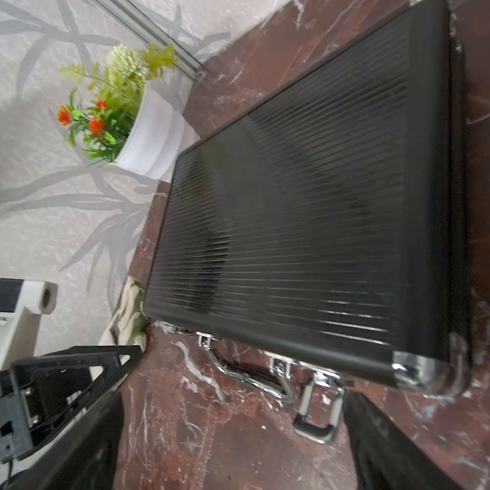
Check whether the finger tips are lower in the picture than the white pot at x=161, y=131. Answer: yes
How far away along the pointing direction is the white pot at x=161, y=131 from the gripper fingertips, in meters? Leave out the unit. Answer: 0.375
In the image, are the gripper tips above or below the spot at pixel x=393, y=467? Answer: above
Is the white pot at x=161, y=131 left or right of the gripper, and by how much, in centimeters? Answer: 10.6 left
